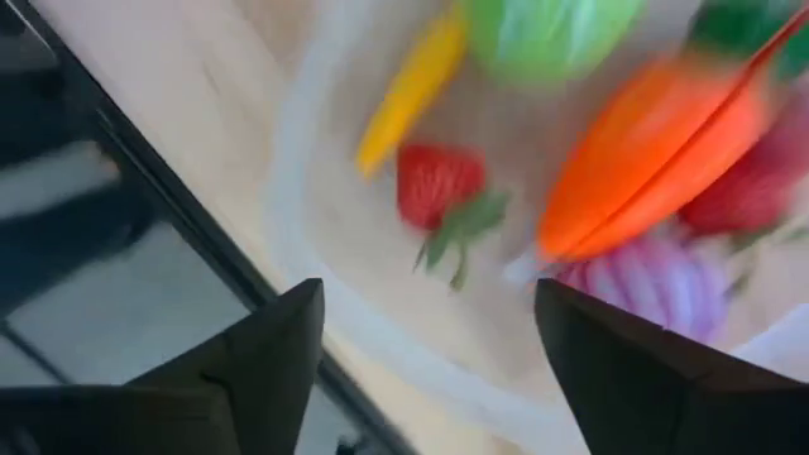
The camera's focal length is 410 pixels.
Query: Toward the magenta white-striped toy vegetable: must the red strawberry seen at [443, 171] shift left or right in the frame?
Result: Right.
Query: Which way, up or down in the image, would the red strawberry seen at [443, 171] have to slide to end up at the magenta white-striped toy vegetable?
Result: Down.
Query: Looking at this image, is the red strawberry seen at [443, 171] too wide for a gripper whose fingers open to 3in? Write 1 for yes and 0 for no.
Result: 0
